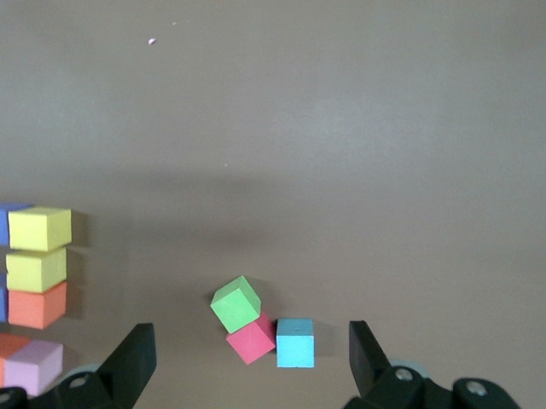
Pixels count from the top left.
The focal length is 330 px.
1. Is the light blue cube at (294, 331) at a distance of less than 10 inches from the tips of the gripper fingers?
no
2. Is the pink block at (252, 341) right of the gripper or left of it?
left
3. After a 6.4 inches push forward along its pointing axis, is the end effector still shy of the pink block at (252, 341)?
yes
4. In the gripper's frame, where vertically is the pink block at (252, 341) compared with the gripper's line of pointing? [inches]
down: 8.2 inches
